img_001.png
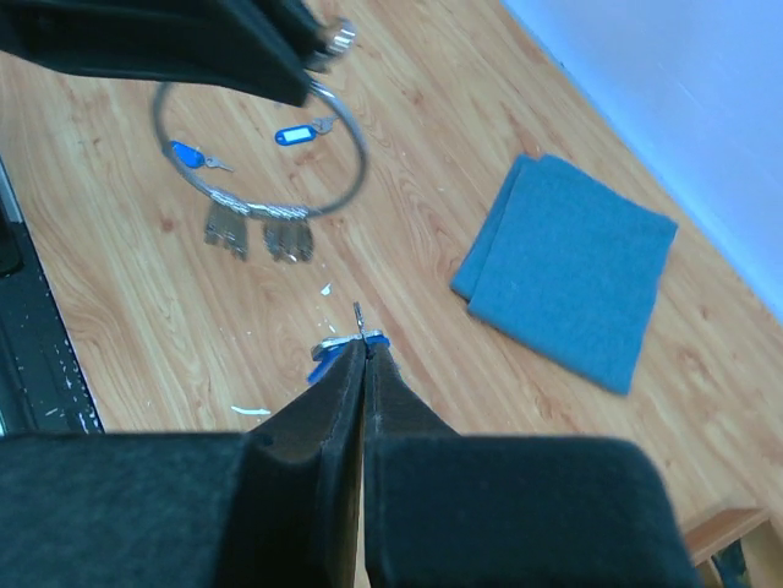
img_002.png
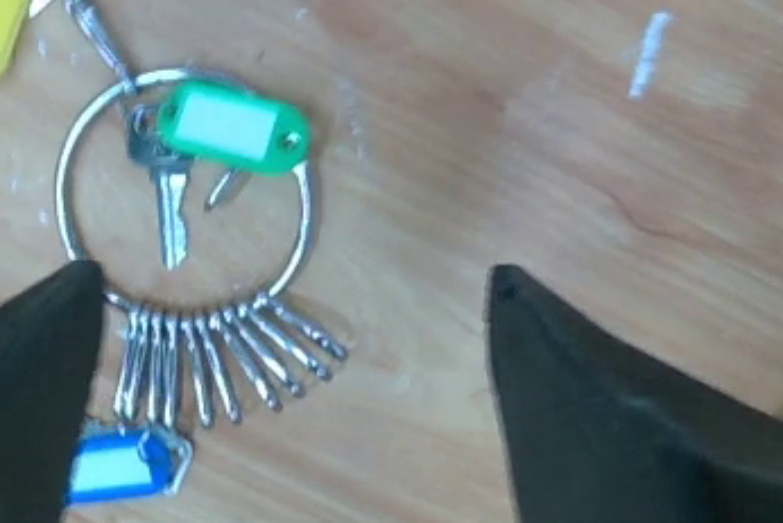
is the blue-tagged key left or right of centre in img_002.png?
Left

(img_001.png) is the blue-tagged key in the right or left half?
Left

